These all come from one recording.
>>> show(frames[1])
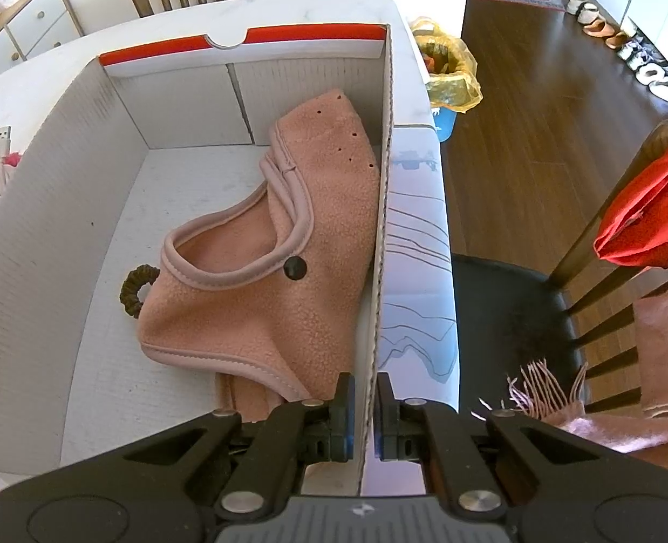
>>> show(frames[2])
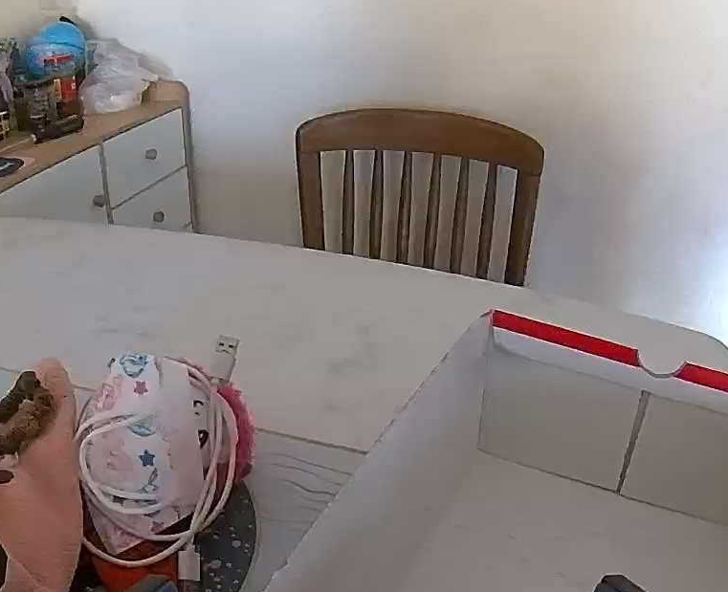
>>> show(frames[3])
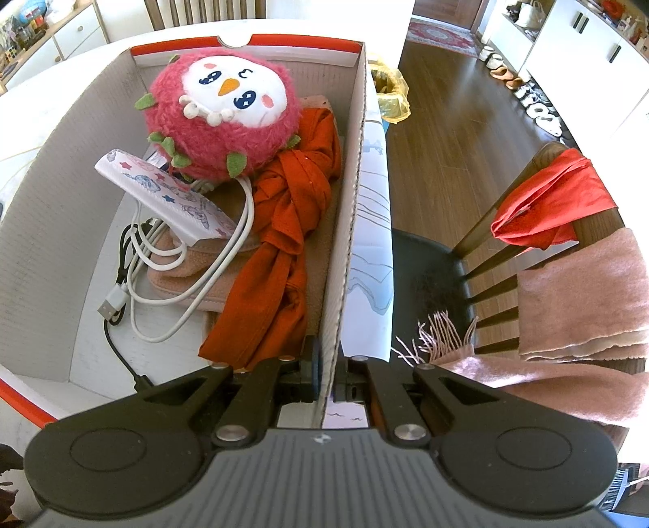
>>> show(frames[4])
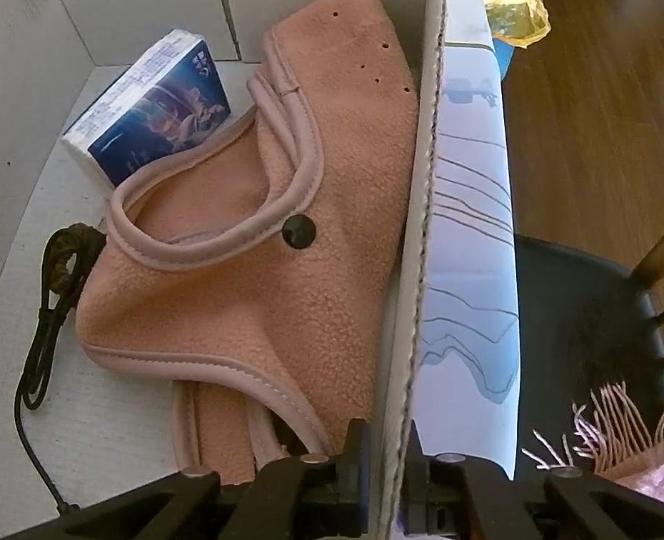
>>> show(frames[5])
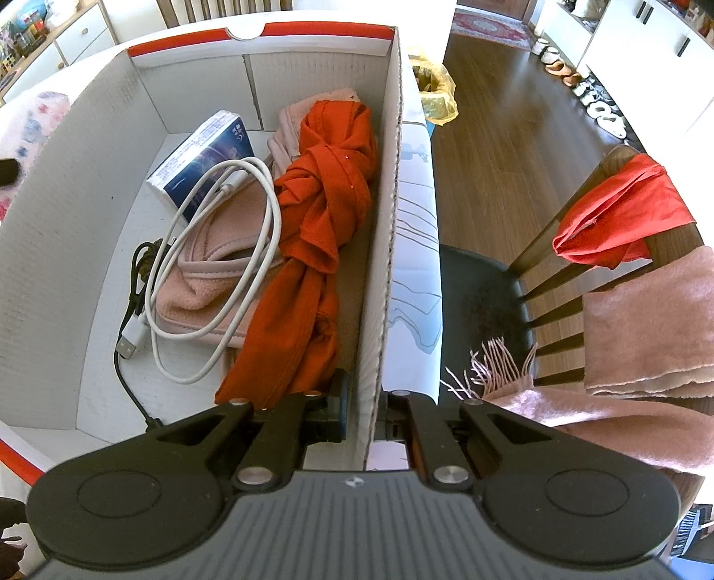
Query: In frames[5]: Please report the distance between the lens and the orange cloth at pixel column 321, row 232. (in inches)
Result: 5.5 inches
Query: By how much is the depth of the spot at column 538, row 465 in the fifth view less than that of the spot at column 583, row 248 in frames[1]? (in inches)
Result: 16.4 inches
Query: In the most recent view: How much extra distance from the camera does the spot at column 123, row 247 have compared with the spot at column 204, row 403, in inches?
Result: 1.3 inches
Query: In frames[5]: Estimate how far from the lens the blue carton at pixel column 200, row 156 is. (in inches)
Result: 7.0 inches
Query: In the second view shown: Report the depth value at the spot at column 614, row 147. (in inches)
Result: 47.9 inches
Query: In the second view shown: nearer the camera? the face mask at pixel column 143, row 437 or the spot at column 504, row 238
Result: the face mask at pixel column 143, row 437
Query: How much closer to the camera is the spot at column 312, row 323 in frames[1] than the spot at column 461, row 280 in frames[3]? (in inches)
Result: 14.6 inches
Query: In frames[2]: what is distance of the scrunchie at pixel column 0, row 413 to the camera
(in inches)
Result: 15.5 inches
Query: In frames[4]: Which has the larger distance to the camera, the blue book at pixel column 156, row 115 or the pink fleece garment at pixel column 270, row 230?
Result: the blue book
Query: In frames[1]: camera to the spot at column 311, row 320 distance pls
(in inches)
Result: 7.4 inches
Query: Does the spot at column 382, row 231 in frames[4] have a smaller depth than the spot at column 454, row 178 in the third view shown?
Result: yes
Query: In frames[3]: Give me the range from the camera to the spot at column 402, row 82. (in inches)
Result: 37.8 inches
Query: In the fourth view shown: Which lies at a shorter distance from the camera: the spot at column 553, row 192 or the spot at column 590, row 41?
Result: the spot at column 553, row 192
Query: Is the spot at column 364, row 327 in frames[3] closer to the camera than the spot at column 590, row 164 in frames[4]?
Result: yes
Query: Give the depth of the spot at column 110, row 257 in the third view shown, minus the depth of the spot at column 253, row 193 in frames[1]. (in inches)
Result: -2.3 inches
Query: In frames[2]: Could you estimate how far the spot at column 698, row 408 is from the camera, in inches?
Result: 14.4 inches
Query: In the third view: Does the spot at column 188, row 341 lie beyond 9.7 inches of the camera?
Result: no
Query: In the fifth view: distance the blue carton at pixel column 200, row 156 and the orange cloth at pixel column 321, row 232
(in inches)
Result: 4.2 inches
